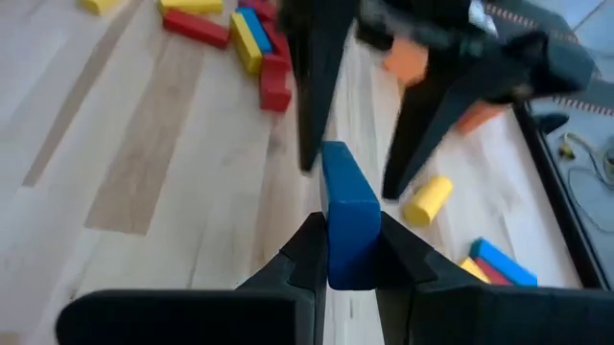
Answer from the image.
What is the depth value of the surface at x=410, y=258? 2.8 in
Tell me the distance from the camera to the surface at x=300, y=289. 2.4 in
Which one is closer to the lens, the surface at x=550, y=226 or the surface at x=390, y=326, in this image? The surface at x=390, y=326
